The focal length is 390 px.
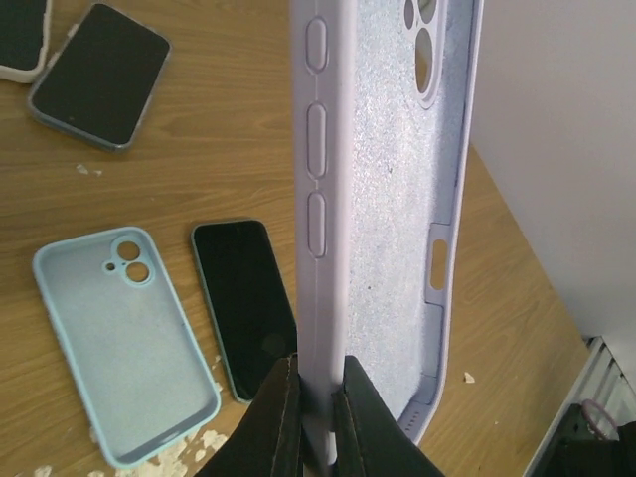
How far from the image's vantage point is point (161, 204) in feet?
1.048

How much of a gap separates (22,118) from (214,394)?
24.5cm

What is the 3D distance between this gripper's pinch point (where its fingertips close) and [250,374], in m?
0.220

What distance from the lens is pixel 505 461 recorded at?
0.431m

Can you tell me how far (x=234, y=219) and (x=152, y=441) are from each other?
0.186 m

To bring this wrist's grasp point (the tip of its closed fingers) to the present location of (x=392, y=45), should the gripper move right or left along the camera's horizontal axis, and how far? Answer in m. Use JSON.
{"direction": "right", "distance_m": 0.019}

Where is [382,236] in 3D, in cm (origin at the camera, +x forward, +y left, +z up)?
(11.8, -2.0, 0.2)

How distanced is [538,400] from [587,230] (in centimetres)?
32.9

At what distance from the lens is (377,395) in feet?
0.237

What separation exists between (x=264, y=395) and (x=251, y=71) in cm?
44.1

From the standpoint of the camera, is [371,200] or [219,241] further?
[219,241]

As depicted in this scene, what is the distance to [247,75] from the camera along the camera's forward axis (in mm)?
441

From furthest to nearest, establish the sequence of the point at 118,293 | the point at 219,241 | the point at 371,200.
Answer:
the point at 219,241 → the point at 118,293 → the point at 371,200

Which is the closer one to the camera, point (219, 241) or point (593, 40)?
point (219, 241)

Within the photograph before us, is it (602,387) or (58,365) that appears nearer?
(58,365)

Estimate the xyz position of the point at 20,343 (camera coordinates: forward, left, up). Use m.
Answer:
(0.232, 0.178, -0.061)

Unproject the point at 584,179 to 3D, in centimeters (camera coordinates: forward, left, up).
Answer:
(65.2, -45.3, 10.7)

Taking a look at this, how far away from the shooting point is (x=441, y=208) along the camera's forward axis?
141mm

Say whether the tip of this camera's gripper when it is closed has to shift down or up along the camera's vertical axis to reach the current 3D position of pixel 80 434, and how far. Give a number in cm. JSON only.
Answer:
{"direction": "down", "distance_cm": 8.1}

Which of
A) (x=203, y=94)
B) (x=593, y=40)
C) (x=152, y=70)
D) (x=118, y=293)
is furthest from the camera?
(x=593, y=40)

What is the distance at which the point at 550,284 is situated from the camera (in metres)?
0.672

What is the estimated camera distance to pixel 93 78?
31.7 cm

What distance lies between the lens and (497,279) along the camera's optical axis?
575 mm

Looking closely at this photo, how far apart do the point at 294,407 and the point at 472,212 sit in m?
0.600

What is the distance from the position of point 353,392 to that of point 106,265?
0.832ft

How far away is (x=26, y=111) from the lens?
11.28 inches

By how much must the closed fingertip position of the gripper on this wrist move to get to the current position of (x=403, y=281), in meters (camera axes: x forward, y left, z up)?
(0.038, -0.029, 0.021)
